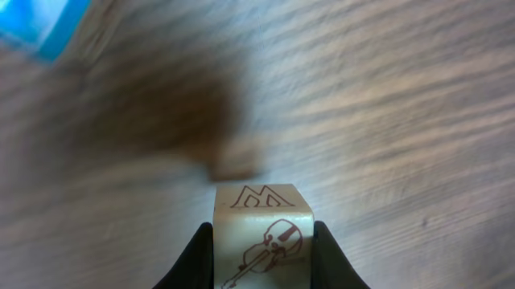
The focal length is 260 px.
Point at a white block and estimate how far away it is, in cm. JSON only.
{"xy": [263, 213], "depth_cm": 8.1}
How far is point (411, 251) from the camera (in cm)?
16.6
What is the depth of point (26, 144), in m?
0.104
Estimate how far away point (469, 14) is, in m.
0.122
